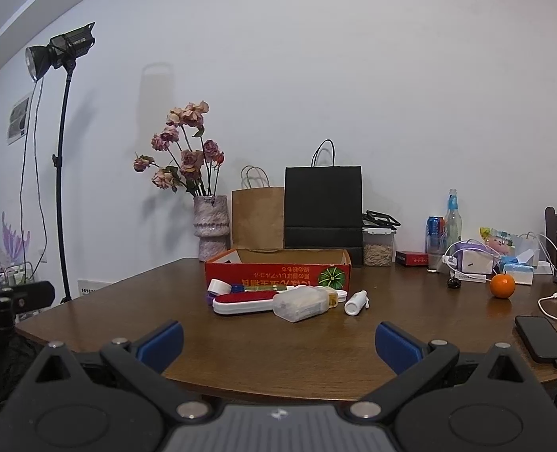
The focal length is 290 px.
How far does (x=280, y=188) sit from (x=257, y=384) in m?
0.802

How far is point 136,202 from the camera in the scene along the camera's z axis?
125.1cm

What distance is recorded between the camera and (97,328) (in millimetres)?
435

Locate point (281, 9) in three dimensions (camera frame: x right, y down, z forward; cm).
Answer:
(1.2, -96.2, 104.4)

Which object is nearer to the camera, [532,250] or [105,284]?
[532,250]

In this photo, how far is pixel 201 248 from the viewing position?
42.26 inches

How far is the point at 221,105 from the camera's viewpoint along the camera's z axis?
1.129 metres

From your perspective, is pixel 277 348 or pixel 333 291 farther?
pixel 333 291

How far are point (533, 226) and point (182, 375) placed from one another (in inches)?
50.93

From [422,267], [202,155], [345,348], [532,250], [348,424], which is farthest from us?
[202,155]

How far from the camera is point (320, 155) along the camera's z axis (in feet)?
3.459

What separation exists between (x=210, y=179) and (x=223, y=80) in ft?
1.418

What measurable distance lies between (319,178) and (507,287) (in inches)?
25.83

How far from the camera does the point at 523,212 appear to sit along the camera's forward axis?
0.874 metres

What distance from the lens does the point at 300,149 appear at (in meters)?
1.070

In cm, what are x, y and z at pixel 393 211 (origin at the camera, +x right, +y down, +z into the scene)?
(41.3, -5.9, 101.1)

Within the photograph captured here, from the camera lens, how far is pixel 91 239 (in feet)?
4.378

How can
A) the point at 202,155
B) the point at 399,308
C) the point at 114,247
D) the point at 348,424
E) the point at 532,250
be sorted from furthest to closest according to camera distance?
the point at 114,247
the point at 202,155
the point at 532,250
the point at 399,308
the point at 348,424

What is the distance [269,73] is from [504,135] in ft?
3.184

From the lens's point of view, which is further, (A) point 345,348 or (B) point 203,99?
(B) point 203,99

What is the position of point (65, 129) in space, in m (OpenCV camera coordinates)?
(-1.258, -0.611, 1.350)

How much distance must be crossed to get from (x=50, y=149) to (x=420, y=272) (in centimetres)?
203.4

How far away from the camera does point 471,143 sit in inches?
36.03
